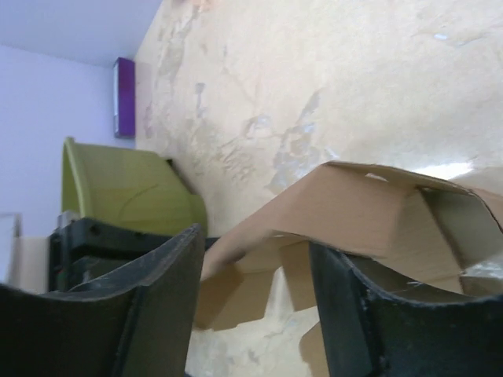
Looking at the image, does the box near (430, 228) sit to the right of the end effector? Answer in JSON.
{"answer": true}
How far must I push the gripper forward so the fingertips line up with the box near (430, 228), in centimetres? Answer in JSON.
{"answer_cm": 3.1}
